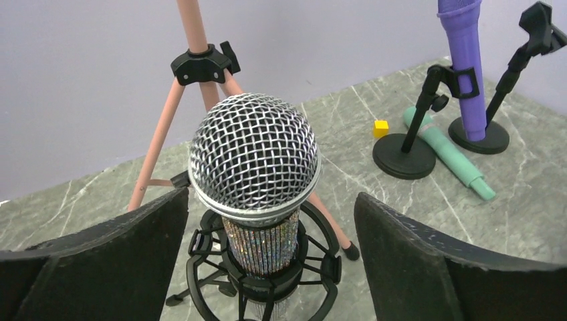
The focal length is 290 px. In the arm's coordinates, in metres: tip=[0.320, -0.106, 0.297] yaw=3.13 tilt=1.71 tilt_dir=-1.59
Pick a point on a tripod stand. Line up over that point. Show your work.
Tripod stand: at (205, 66)
Spot straight below the gripper: (271, 196)
Gap right in the image: about -0.076 m
Gap up in the image: about 0.188 m
Image right, in the arm's axes = (cos(yaw), sin(yaw)) = (cos(3.13), sin(3.13)) = (-1.000, 0.012)
Image up, in the arm's axes = (-sin(yaw), cos(yaw)) = (-0.012, -1.000)
Move = gap right * image right + gap up * image up = -0.076 * (-1.000, 0.012) + 0.188 * (-0.012, -1.000) = (0.074, -0.189) m
Target = tip + move = (0.320, -0.106) + (0.074, -0.189) = (0.394, -0.295) m
Distance to move = sqrt(0.074^2 + (-0.189)^2) = 0.203 m
Already lined up (within 0.02 m)? 0.203 >= 0.02, so no
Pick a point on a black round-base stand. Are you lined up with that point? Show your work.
Black round-base stand: at (410, 165)
Spot straight below the gripper: (271, 196)
Gap right in the image: about 0.223 m
Gap up in the image: about 0.283 m
Image right, in the arm's axes = (cos(yaw), sin(yaw)) = (cos(3.13), sin(3.13)) = (-1.000, 0.012)
Image up, in the arm's axes = (-sin(yaw), cos(yaw)) = (-0.012, -1.000)
Move = gap right * image right + gap up * image up = 0.223 * (-1.000, 0.012) + 0.283 * (-0.012, -1.000) = (-0.226, -0.280) m
Target = tip + move = (0.320, -0.106) + (-0.226, -0.280) = (0.094, -0.386) m
Distance to move = sqrt((-0.226)^2 + (-0.280)^2) = 0.360 m
Lined up (within 0.02 m)? 0.360 >= 0.02, so no
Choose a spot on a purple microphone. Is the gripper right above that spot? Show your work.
Purple microphone: at (459, 25)
Spot straight below the gripper: (271, 196)
Gap right in the image: about 0.230 m
Gap up in the image: about 0.291 m
Image right, in the arm's axes = (cos(yaw), sin(yaw)) = (cos(3.13), sin(3.13)) = (-1.000, 0.012)
Image up, in the arm's axes = (-sin(yaw), cos(yaw)) = (-0.012, -1.000)
Move = gap right * image right + gap up * image up = 0.230 * (-1.000, 0.012) + 0.291 * (-0.012, -1.000) = (-0.233, -0.288) m
Target = tip + move = (0.320, -0.106) + (-0.233, -0.288) = (0.087, -0.394) m
Distance to move = sqrt((-0.233)^2 + (-0.288)^2) = 0.370 m
Lined up (within 0.02 m)? 0.370 >= 0.02, so no
